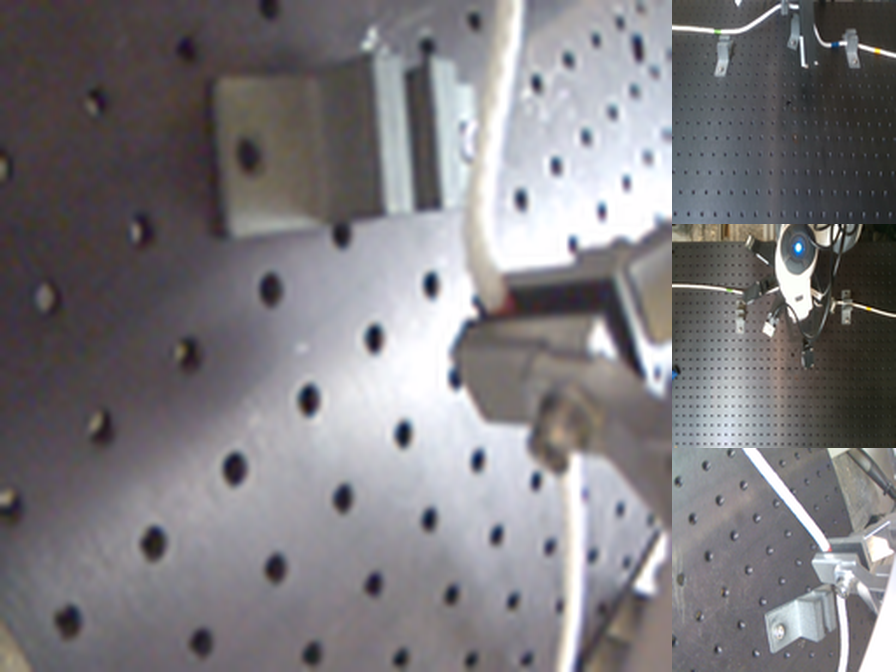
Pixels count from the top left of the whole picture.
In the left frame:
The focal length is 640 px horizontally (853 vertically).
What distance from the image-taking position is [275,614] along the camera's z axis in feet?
0.530

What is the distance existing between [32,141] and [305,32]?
0.073m

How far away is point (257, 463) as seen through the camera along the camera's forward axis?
0.515ft

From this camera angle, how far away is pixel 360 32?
0.169 meters

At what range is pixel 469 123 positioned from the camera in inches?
7.36

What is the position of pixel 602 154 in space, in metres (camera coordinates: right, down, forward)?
(0.109, -0.056, 0.243)

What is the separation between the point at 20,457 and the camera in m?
0.123

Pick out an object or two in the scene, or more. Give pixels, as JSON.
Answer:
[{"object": "cable", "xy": [487, 232]}]

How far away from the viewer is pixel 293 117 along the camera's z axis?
0.155m

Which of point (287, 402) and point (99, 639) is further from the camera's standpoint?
point (287, 402)

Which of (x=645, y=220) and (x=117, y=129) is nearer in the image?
(x=117, y=129)

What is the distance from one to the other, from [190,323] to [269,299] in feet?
0.080

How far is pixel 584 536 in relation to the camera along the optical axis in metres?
0.247

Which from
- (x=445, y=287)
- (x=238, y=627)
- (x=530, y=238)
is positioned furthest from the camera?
(x=530, y=238)

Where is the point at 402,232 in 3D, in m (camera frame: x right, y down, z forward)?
(0.019, -0.022, 0.181)

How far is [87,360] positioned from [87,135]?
0.037m

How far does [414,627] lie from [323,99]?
0.400 feet

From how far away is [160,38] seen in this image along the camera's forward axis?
137mm
